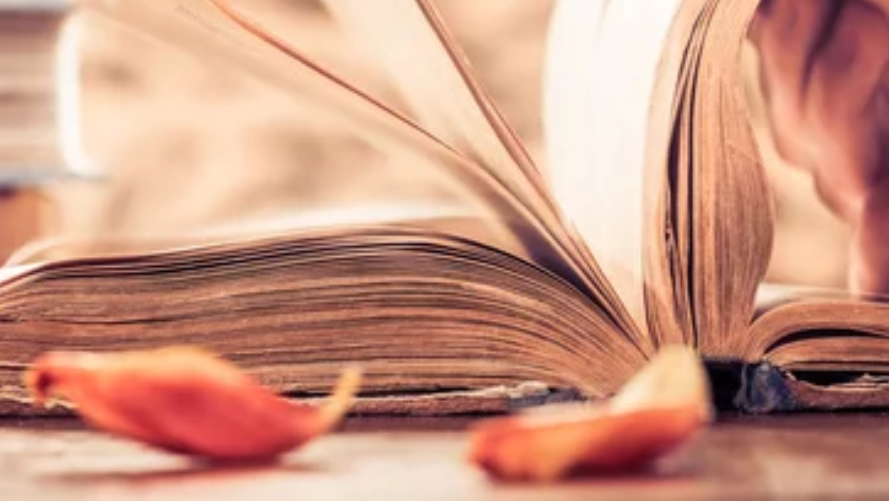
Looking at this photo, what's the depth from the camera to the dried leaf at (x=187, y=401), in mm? 501 mm
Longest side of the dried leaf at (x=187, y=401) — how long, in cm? 5.5 cm
